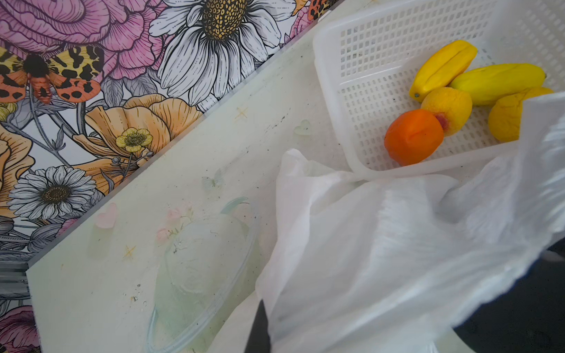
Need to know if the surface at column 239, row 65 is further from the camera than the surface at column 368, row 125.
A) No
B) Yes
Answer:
B
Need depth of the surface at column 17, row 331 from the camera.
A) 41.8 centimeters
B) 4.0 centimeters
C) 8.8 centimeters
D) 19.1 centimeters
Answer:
A
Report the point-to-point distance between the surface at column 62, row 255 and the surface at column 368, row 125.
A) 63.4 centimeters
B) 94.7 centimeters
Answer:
A
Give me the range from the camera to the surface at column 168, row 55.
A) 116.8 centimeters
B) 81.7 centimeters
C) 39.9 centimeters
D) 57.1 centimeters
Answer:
C
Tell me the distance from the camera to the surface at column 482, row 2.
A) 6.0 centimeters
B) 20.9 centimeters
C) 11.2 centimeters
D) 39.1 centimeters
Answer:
D
